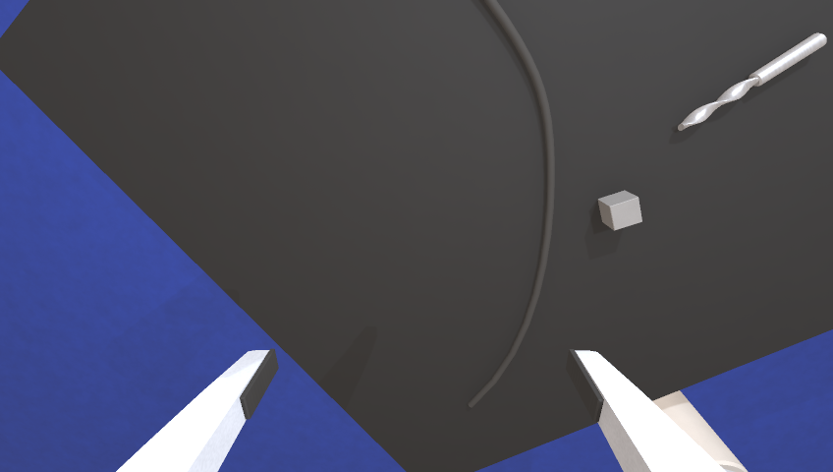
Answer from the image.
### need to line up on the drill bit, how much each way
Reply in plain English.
Needs 252 millimetres right and 100 millimetres up to point at the drill bit.

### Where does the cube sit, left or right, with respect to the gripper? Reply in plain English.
Going by the photo, right.

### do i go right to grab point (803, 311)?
yes

